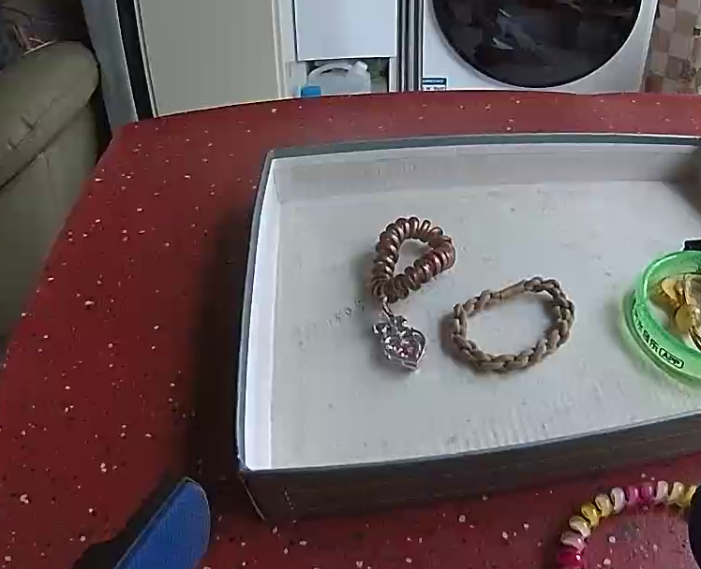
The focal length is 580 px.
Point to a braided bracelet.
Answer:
(512, 325)

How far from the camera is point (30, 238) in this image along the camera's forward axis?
844mm

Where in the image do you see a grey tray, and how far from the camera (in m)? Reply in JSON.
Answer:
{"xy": [535, 472], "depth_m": 0.184}

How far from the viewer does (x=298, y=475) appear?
0.17m

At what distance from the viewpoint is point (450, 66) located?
1.28 metres

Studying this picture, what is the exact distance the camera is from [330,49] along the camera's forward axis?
4.275 feet

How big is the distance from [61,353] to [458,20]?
3.895 ft

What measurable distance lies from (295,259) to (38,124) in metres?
0.68

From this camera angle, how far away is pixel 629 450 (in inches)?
7.18

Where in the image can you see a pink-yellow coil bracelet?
[629, 563]

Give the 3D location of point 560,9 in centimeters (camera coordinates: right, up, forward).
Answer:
(46.1, 64.7, 116.6)

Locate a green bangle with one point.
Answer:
(700, 320)

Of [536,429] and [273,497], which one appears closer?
[273,497]

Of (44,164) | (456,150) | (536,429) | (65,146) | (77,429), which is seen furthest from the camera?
(65,146)

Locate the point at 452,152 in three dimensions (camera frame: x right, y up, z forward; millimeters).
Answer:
(59, 80, 335)

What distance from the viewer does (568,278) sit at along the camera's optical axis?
0.28 metres

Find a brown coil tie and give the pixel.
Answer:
(408, 256)

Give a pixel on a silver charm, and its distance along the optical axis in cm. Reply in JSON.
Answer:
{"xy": [395, 342], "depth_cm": 24.5}

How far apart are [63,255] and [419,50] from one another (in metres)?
0.96

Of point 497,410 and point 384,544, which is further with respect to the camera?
point 497,410

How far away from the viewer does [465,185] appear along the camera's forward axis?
34.6 centimetres

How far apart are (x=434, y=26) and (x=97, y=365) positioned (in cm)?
117.7

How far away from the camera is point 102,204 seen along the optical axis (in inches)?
14.85
